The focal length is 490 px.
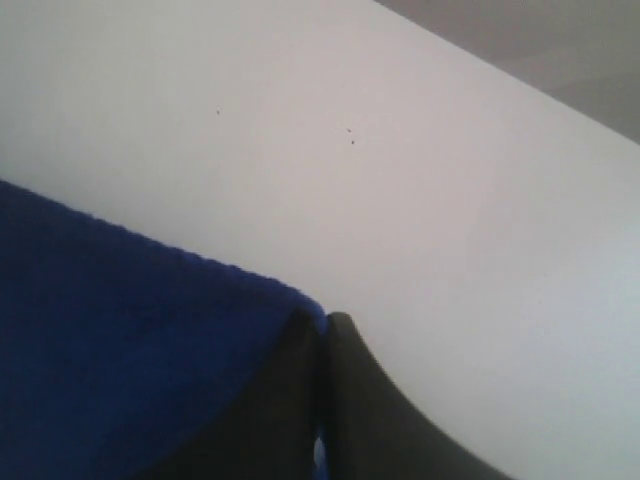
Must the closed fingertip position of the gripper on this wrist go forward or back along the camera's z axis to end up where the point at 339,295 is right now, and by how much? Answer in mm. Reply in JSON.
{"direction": "forward", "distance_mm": 84}

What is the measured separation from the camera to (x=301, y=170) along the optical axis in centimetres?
22.6

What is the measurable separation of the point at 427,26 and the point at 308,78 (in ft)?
0.30

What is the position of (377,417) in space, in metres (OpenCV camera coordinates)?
(0.009, 0.030, 0.074)

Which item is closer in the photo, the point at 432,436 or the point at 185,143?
the point at 432,436

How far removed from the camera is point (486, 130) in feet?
0.86

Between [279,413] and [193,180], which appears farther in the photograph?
[193,180]

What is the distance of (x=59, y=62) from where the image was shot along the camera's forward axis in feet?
0.72

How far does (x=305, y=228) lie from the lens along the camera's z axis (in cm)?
21.4

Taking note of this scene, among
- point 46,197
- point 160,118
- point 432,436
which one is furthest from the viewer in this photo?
point 160,118

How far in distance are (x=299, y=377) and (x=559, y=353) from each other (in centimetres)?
17.4

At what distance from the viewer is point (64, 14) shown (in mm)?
230

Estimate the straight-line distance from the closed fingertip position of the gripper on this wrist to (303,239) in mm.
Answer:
94

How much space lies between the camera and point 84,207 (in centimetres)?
19.4

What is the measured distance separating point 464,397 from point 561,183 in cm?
12.9

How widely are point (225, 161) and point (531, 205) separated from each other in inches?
6.01

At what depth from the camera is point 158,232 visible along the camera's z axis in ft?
0.65

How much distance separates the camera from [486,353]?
209mm

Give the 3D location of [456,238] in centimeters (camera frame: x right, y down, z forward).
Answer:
(6.4, 0.9, 23.0)

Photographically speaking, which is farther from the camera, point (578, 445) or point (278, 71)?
point (278, 71)

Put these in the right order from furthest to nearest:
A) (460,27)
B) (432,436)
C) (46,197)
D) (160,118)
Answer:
(460,27), (160,118), (46,197), (432,436)

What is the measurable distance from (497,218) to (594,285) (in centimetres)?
5.5

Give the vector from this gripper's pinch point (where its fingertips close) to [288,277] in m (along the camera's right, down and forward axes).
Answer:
(-0.012, -0.008, 0.082)

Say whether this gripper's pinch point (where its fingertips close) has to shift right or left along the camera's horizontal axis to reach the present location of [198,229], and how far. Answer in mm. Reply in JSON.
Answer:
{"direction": "left", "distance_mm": 49}

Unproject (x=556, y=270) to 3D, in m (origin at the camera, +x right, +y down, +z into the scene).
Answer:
(0.113, 0.024, 0.236)

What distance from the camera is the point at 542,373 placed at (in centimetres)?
21.2
